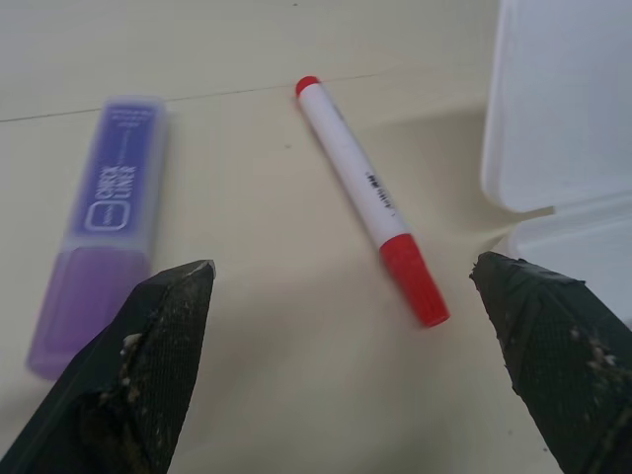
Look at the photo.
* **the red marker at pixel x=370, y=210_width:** 0.015 m
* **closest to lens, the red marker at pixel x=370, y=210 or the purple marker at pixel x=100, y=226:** the purple marker
